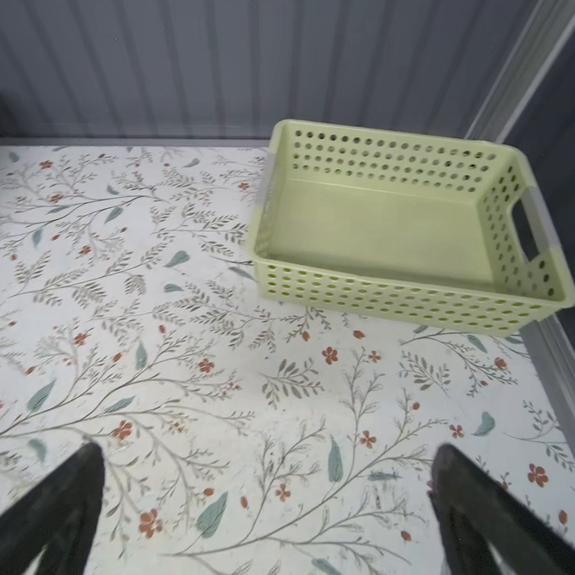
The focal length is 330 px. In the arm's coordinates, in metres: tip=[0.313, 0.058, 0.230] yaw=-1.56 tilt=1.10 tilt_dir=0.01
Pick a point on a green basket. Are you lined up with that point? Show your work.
Green basket: pixel (407, 227)
Spot straight below the gripper: (264, 508)
Gap right in the picture ≈ 0.184 m
Gap up in the picture ≈ 0.285 m
Picture right, in the arm's axes = (cos(yaw), sin(yaw)) = (cos(-1.56), sin(-1.56)) = (0.011, -1.000)
Picture up, in the arm's axes = (-sin(yaw), cos(yaw)) = (1.000, 0.011)
Move = gap right · picture right + gap up · picture up = 0.184 · (0.011, -1.000) + 0.285 · (1.000, 0.011) = (0.287, -0.181) m
Goal = tip + move = (0.313, 0.058) + (0.287, -0.181) = (0.600, -0.123) m
Distance to move = √(0.287² + (-0.181)²) = 0.339 m
Lined up (within 0.02 m)? 0.339 ≥ 0.02, so no
